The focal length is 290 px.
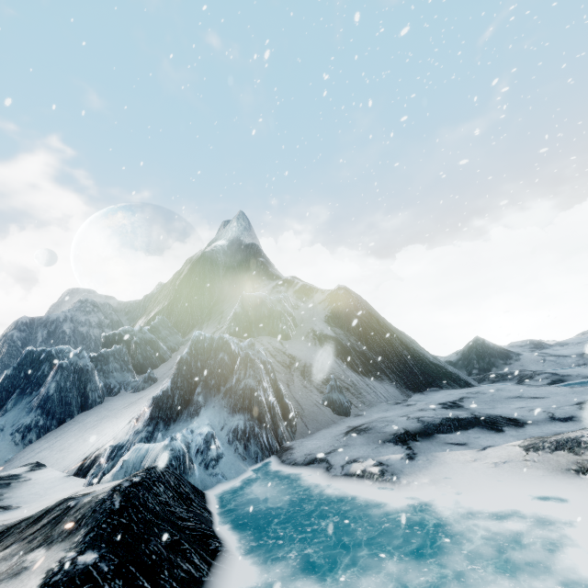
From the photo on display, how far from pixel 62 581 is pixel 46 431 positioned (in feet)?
58.9

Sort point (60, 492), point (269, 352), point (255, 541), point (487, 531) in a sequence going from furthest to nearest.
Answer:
point (269, 352), point (60, 492), point (255, 541), point (487, 531)

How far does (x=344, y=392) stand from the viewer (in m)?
17.0

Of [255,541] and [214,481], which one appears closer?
[255,541]

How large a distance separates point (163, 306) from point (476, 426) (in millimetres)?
35768

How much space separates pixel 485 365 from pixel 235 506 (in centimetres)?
3120

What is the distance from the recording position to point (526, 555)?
4434mm

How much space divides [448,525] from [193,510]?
17.1 feet

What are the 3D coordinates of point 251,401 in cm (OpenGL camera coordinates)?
(-192, -484, -1318)

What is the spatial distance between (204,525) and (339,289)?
23403mm

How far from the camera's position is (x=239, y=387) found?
1400 centimetres

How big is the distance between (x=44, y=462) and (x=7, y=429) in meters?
5.20

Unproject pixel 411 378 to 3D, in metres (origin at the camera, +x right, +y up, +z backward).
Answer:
(8.45, -6.07, -21.22)

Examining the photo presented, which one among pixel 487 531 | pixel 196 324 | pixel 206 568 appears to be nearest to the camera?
pixel 206 568

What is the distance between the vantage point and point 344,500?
708 centimetres

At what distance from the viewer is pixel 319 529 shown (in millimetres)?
6129

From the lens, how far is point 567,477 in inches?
239

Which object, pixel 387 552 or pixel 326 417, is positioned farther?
pixel 326 417

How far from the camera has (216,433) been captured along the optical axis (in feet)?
37.9

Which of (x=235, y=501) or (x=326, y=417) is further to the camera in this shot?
(x=326, y=417)

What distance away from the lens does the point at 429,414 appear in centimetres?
1124

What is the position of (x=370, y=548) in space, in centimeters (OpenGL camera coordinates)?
(136, -452, -523)

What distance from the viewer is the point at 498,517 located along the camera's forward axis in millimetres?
5359
